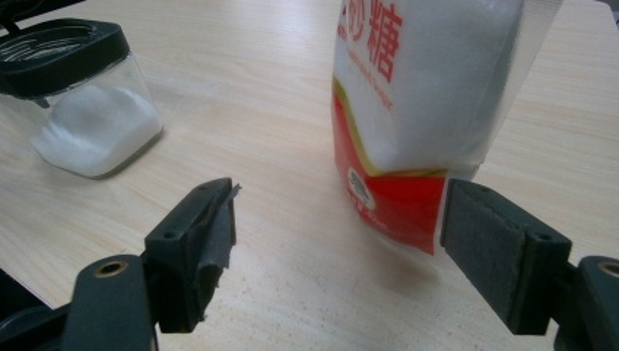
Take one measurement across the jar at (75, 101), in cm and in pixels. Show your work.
Actual span ≈ 10.8 cm
Edge pixels: (42, 23), (107, 174)
Span in the image = √((107 − 42)² + (174 − 23)²) = 164 px
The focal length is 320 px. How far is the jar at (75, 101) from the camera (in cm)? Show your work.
Depth = focal length × actual span ÷ span in the image = 320 × 10.8 ÷ 164 = 21.1 cm
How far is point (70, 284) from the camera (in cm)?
16.8
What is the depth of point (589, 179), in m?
0.195
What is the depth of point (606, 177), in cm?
19.5
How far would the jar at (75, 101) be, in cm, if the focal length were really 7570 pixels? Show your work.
Depth = focal length × actual span ÷ span in the image = 7570 × 10.8 ÷ 164 = 498.5 cm
